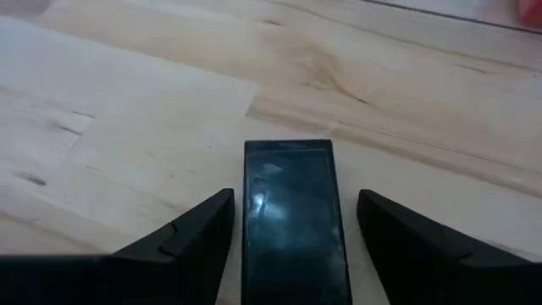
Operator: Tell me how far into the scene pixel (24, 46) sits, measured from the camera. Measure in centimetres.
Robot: 15.9 cm
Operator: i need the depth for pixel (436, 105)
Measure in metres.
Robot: 0.132 m
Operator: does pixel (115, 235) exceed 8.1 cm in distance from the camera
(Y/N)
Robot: Y
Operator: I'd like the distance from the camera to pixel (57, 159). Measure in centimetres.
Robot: 12.7 cm
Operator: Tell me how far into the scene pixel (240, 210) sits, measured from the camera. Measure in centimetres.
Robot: 11.4 cm
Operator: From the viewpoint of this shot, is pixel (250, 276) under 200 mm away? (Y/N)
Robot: Y
